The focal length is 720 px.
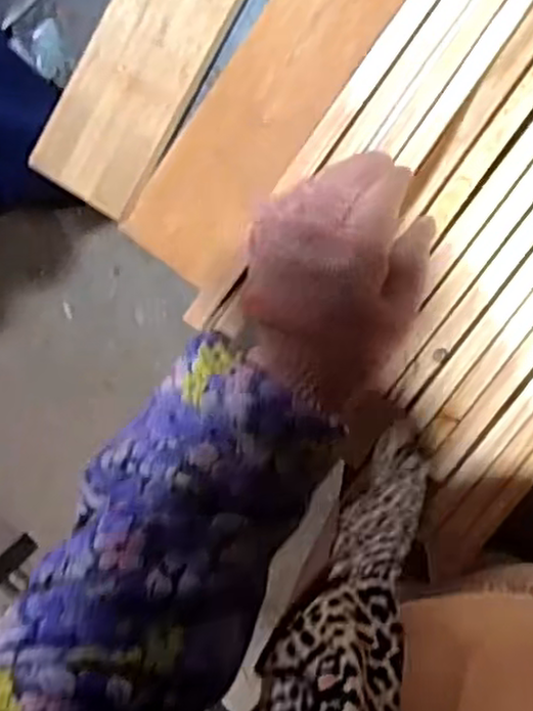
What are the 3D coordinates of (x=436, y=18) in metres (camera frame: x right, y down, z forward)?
(0.100, -0.201, 0.397)

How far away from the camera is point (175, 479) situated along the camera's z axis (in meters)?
0.378

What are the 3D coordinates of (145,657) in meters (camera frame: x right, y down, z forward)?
(-0.050, 0.132, 0.363)

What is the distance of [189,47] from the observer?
48.1 centimetres

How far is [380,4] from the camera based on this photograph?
1.486 feet

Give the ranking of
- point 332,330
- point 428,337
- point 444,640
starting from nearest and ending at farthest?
1. point 444,640
2. point 332,330
3. point 428,337

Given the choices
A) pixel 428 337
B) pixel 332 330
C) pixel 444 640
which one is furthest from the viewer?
pixel 428 337

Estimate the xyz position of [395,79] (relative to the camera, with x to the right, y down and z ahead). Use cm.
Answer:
(7.8, -16.8, 41.3)

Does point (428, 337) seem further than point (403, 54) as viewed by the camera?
Yes

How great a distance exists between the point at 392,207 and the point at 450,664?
0.709 ft

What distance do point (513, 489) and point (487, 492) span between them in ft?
0.054

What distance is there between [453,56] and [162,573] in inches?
12.61

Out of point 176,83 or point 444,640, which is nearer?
point 444,640

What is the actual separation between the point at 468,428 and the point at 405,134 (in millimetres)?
190

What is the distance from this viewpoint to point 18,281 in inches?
52.59

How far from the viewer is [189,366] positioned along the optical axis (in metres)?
0.411

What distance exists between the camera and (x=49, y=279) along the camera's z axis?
4.354 feet

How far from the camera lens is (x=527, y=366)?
445 millimetres

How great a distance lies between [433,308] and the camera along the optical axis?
0.444 m

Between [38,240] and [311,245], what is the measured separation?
99.9 cm

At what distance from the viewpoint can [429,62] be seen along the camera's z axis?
405mm

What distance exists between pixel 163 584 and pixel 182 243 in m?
0.247
